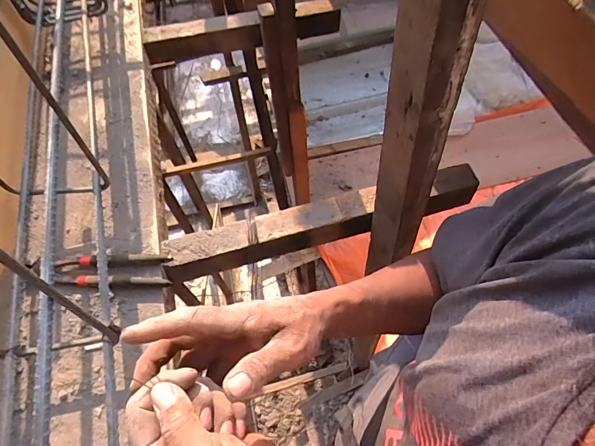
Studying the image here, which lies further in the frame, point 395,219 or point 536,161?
point 536,161

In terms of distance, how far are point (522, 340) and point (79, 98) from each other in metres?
0.843

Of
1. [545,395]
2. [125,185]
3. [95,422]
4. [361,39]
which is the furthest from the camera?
[361,39]

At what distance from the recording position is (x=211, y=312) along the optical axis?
0.298m

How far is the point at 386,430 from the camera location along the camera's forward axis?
37.4 centimetres

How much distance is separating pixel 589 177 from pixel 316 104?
6.576ft

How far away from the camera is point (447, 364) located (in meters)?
0.281

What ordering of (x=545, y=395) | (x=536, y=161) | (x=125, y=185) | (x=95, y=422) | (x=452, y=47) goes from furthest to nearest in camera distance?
(x=536, y=161)
(x=125, y=185)
(x=95, y=422)
(x=452, y=47)
(x=545, y=395)

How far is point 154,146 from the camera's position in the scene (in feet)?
2.416

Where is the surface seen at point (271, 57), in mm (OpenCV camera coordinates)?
(-60, -376, 893)

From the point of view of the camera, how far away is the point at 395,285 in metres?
0.415

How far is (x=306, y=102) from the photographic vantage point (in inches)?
84.89

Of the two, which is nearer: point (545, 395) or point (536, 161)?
point (545, 395)

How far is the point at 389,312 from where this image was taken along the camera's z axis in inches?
15.98

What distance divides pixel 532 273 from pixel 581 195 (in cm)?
5.8

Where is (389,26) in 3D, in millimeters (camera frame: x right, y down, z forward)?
(534, -1146, 2285)

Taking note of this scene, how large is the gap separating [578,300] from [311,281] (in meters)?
2.448

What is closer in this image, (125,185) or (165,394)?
(165,394)

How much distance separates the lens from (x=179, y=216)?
8.101 ft

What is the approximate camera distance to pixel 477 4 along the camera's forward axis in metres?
0.294

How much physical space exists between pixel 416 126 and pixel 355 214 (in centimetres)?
26.2

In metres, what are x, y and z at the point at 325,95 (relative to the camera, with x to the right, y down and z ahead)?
(0.157, -0.702, 2.163)

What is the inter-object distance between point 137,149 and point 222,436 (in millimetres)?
570
